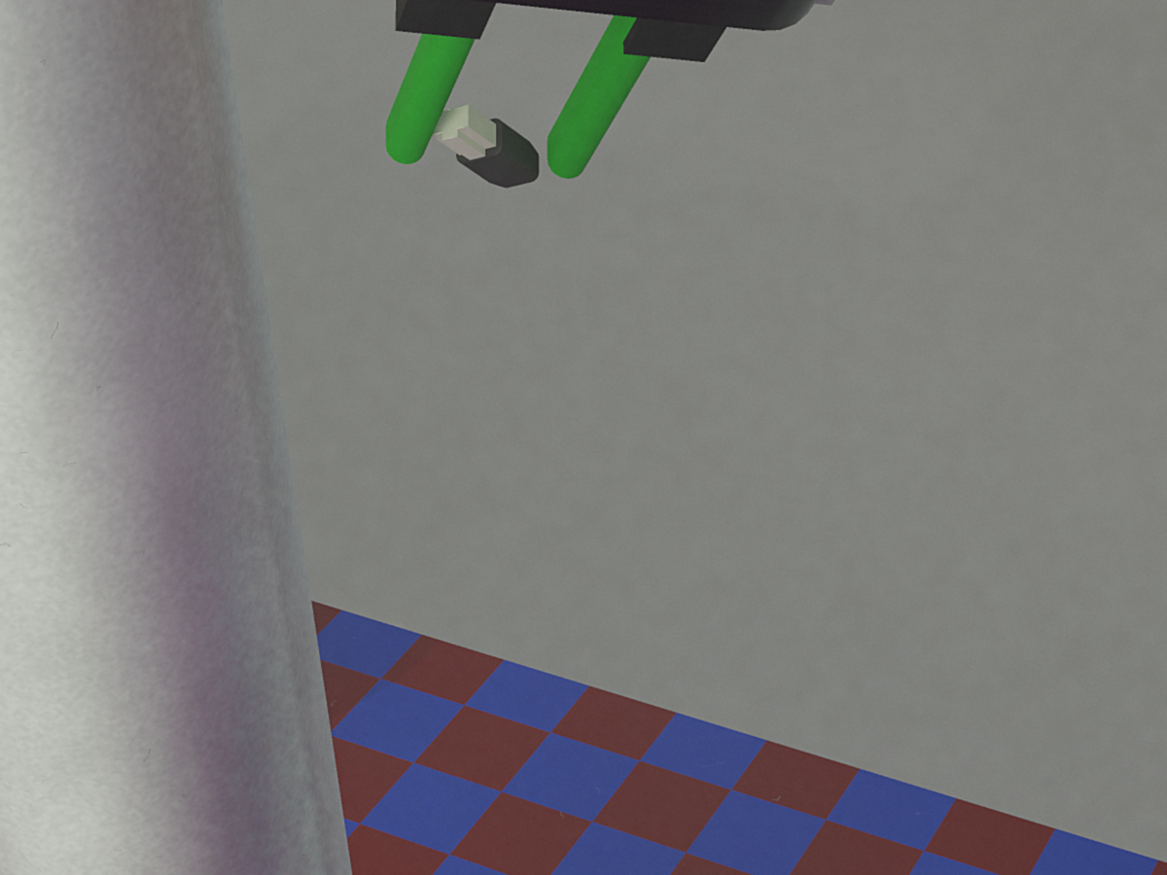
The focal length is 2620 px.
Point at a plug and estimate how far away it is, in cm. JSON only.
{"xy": [488, 147], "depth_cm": 71.5}
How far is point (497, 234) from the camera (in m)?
2.590
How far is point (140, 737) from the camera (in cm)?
27.1
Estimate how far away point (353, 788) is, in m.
0.818
